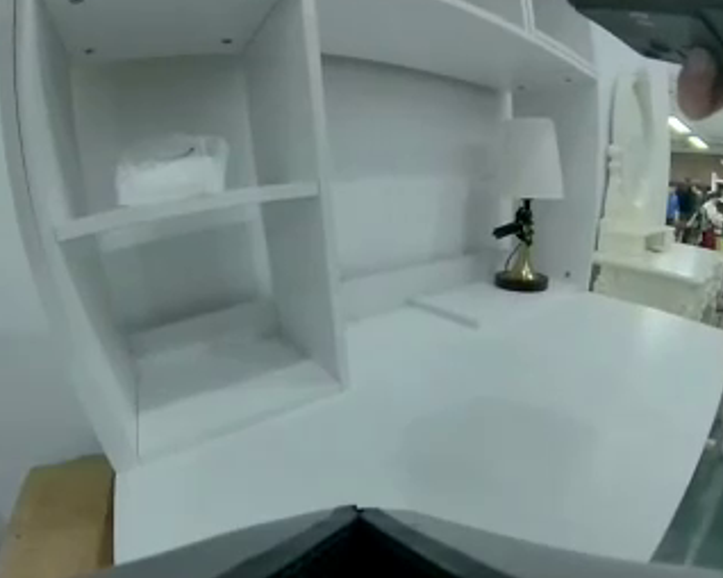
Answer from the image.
**By what amount is the spot at (592,362) deeper than the white table at (539,410)? Answer in a sentence.**
Measured from the camera, the spot at (592,362) sits behind the white table at (539,410) by 9.5 cm.

**what is distance of the white-shaded table lamp at (524,160) to the camera
Answer in a sentence.**
From the viewpoint of this photo, the white-shaded table lamp at (524,160) is 73.8 cm away.

**Find the distance between the spot at (289,385) and the camera. Answer in a sentence.**
Relative to the camera, the spot at (289,385) sits at a depth of 45.8 cm.

**What's the camera depth reading for the spot at (246,48)? Answer in a sentence.**
Measured from the camera, the spot at (246,48) is 48.9 cm away.

